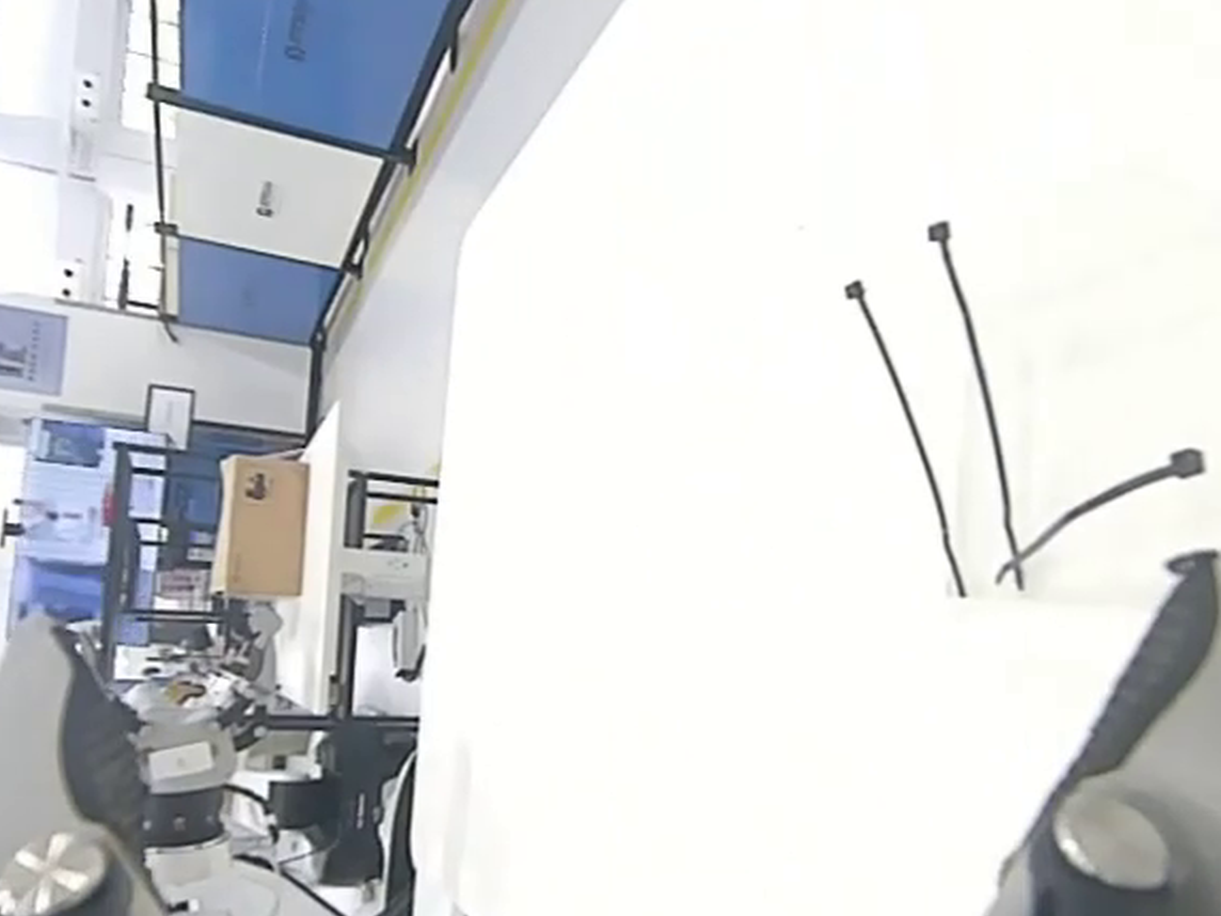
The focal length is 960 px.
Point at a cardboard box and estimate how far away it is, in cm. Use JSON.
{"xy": [261, 496], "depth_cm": 210.3}
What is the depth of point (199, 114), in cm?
351.9
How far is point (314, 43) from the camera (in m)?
3.19
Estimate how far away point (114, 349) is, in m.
4.58
